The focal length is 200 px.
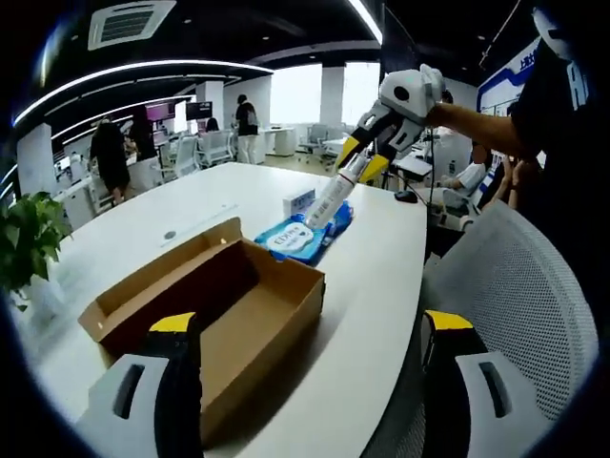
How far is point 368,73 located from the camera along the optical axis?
3.756m

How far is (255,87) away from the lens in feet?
16.389

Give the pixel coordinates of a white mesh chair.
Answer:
(520,305)

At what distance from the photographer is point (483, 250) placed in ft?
0.754

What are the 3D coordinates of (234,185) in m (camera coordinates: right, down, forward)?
(-0.330, -0.178, 0.801)

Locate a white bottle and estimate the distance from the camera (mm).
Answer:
[333,198], 256 mm

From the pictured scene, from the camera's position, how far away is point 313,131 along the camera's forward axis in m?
4.445

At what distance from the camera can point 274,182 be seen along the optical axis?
82.8 cm

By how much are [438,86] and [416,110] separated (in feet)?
0.166

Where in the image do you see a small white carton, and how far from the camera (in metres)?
(298, 200), 0.546 metres

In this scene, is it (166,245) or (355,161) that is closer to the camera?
(355,161)

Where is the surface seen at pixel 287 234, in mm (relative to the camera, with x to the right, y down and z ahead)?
(-54, 14, 431)

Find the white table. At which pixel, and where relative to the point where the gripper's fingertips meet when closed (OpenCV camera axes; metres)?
[372, 315], offset (0.099, 0.092, 0.171)

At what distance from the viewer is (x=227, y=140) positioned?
9.553 feet

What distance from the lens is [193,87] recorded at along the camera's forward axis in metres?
4.631

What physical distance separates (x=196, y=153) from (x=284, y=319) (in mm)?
2895

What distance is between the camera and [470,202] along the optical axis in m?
1.312

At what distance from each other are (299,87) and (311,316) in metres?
5.899

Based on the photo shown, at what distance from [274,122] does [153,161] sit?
161.13 inches

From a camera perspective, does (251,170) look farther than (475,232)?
Yes

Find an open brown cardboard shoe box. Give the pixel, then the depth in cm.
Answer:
(250,303), 30.5 cm

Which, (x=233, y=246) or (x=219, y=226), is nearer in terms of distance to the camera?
(x=233, y=246)
